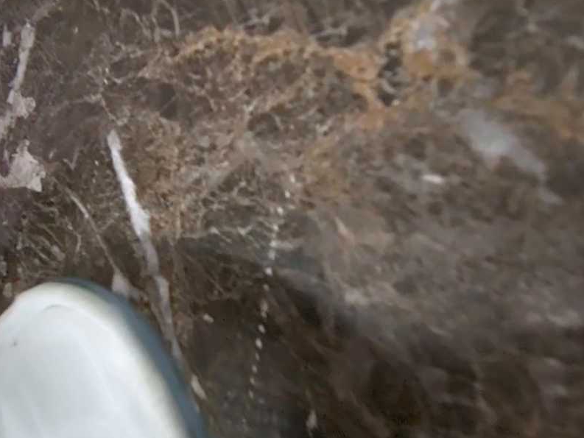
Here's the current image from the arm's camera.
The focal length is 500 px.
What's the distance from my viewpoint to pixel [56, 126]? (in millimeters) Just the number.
151
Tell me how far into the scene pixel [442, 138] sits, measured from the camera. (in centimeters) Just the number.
10.0
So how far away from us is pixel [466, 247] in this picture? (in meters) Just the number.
0.098
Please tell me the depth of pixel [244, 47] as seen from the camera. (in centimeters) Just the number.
11.9
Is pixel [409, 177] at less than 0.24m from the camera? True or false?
True.
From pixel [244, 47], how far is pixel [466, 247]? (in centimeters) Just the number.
6.5
